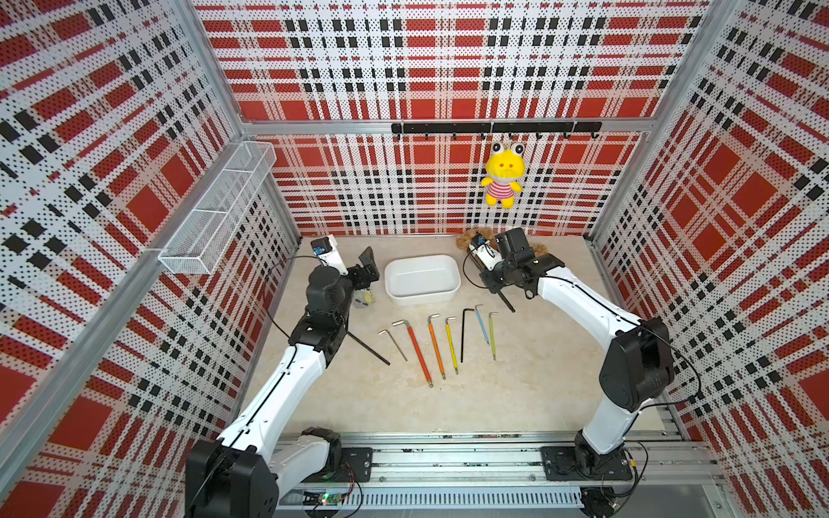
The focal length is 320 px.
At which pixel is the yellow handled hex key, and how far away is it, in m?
(450, 341), 0.955 m
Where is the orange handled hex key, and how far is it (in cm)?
(436, 346), 94.3 cm
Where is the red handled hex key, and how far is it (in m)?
(413, 339), 0.957 m
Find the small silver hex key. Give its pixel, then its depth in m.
(384, 330), 0.977 m
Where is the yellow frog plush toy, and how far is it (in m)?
(504, 165), 0.929 m
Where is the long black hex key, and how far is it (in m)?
(348, 332), 0.977 m
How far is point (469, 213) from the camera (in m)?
1.23
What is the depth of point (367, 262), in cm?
69.7
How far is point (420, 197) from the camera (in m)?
1.17
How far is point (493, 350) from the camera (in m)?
0.94
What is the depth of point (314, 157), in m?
1.01
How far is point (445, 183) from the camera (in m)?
1.11
